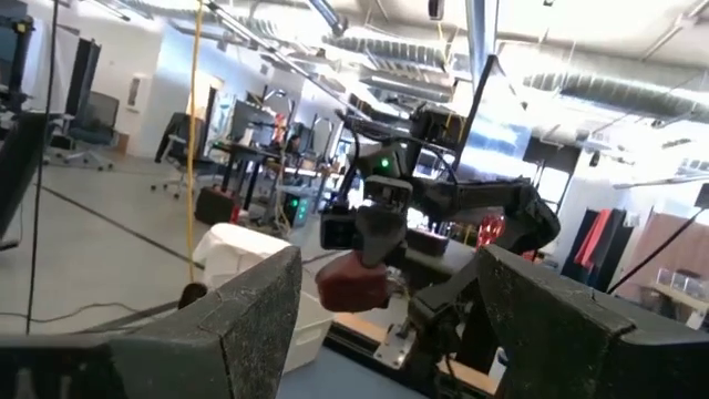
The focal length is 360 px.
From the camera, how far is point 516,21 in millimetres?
3650

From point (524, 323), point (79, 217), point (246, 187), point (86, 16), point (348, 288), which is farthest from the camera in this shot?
point (86, 16)

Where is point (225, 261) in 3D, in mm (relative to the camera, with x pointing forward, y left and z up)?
(1832, 676, -298)

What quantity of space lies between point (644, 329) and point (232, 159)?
4364mm

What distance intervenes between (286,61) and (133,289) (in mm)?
4003

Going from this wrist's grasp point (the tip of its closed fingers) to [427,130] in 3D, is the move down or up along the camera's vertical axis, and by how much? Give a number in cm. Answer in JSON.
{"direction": "up", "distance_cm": 23.3}

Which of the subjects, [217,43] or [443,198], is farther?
[217,43]

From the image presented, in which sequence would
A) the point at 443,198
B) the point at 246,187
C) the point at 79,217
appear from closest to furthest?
1. the point at 443,198
2. the point at 79,217
3. the point at 246,187

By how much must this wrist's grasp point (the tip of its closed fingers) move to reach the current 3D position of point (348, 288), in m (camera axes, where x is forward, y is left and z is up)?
(0.257, 0.019, -0.069)

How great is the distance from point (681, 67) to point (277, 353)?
16.075 ft

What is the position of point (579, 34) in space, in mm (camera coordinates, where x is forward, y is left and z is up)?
(3558, -2233, 1685)

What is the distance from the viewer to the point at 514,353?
3.34 inches

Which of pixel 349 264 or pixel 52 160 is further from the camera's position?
pixel 52 160

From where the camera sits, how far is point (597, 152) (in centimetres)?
500.3

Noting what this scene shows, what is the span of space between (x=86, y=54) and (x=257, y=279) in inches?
256.66

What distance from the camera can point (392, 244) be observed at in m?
0.409

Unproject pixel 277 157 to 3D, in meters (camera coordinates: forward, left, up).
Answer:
(4.398, 0.980, 0.550)

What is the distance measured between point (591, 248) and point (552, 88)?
2.924 metres

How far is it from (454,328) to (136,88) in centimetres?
597.4

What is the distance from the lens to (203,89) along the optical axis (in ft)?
16.693

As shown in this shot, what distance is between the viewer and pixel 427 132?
1.061 m

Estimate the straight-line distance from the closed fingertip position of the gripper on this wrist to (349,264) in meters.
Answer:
0.277

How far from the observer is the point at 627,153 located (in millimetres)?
4897

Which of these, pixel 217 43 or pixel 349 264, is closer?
pixel 349 264

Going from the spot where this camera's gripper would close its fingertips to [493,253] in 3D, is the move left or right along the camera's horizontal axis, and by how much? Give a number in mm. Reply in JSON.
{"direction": "right", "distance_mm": 26}

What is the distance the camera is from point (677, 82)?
349.4 cm

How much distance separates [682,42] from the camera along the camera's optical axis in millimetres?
3218
